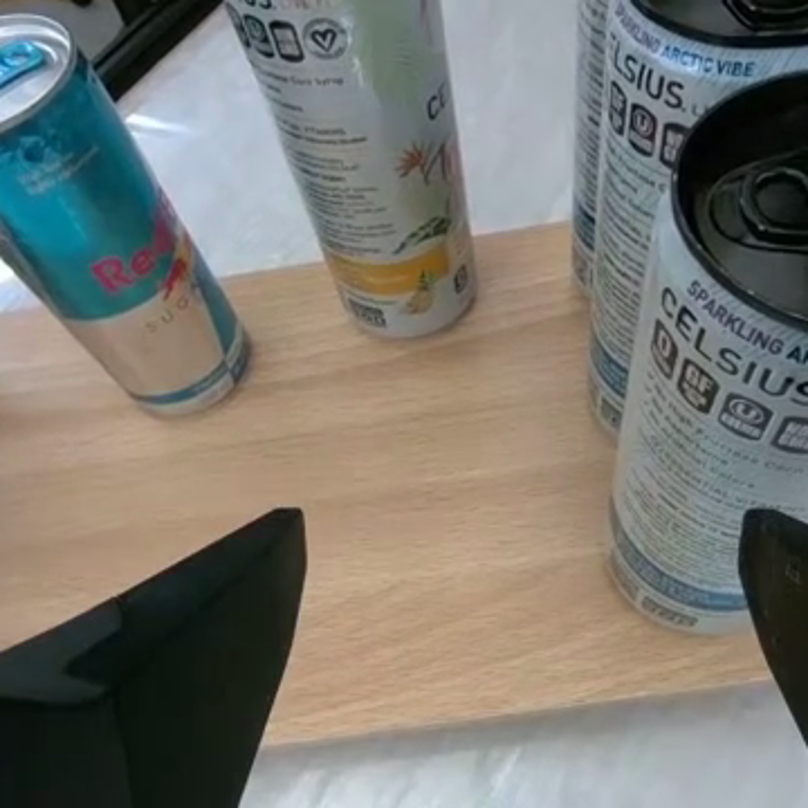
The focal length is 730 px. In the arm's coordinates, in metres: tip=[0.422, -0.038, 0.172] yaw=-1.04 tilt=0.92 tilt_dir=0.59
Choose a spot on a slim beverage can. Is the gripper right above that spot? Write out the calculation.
Slim beverage can: at (346, 54)
Going straight down, the gripper lands at: (522, 709)
Offset right in the image ≈ -0.037 m
Offset up in the image ≈ 0.134 m
Image right, in the arm's axes = (cos(yaw), sin(yaw)) = (cos(-1.04), sin(-1.04)) = (0.506, -0.862)
Image up, in the arm's axes = (-sin(yaw), cos(yaw)) = (0.862, 0.506)
Move = offset right · image right + offset up · image up = -0.037 · (0.506, -0.862) + 0.134 · (0.862, 0.506) = (0.097, 0.100) m
Target = tip + move = (0.422, -0.038) + (0.097, 0.100) = (0.519, 0.062) m
Length of the move = √(0.097² + 0.100²) = 0.139 m
Lined up (within 0.02 m)? 0.139 ≥ 0.02, so no
